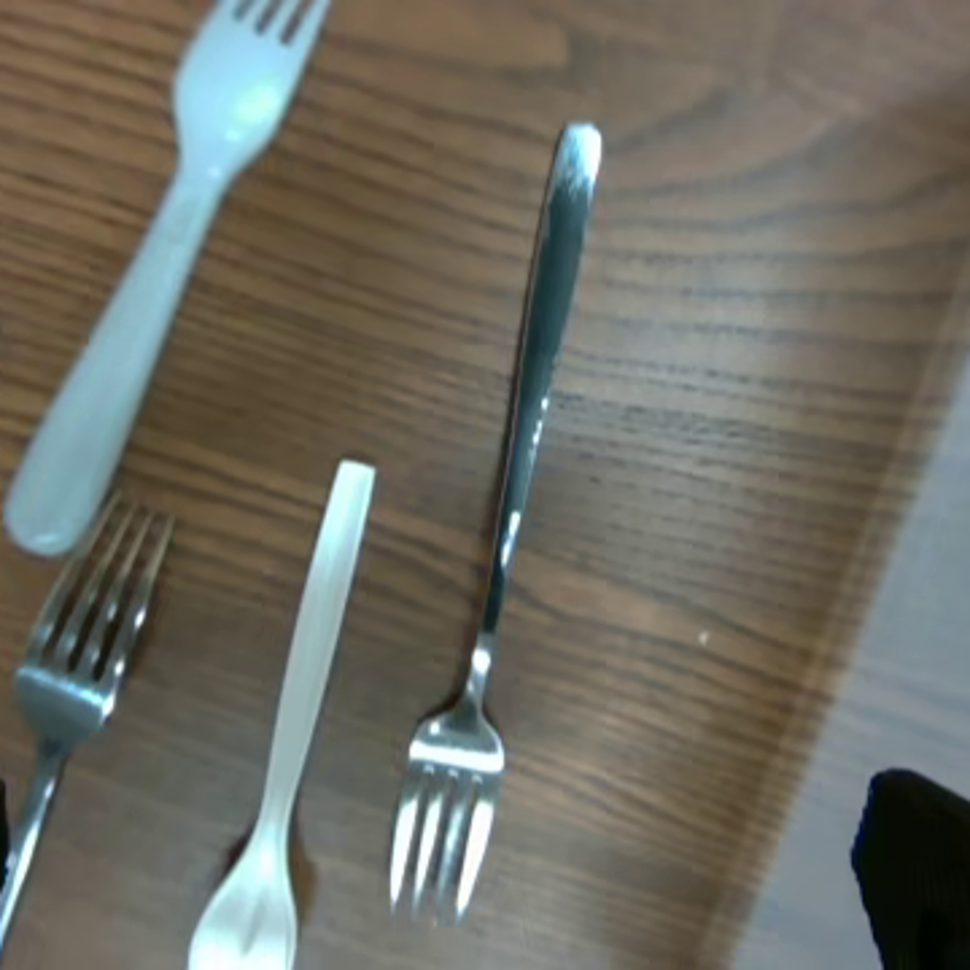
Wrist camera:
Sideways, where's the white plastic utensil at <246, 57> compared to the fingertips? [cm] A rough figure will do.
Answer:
Should be 4 centimeters left.
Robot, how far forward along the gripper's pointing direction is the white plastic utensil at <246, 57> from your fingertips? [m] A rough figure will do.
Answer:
Roughly 0.15 meters ahead of the tips.
